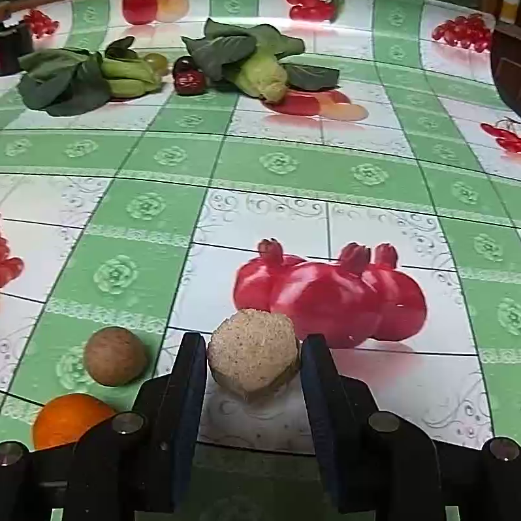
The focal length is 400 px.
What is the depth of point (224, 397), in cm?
14.0
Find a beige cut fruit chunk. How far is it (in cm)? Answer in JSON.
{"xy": [251, 354], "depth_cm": 11.4}
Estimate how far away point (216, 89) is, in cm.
33.4
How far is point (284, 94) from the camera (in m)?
0.30
